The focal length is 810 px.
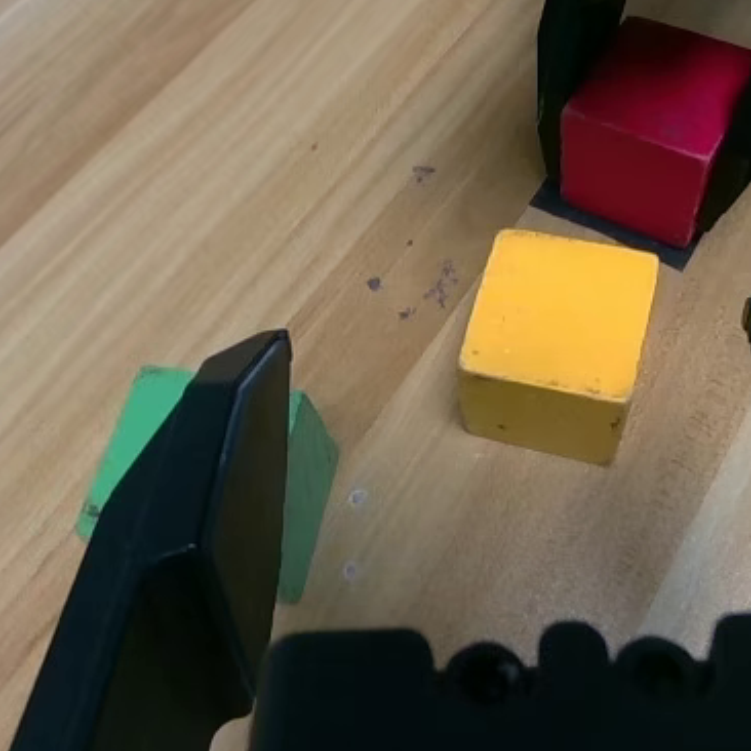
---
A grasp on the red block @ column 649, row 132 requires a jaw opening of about 4.1cm.
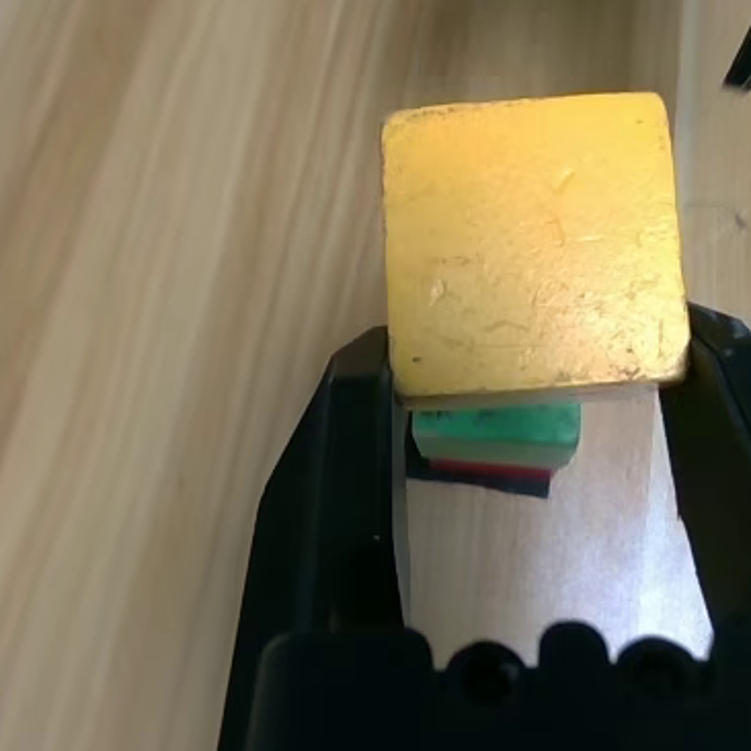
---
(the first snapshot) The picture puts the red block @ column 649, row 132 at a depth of 20.8cm.
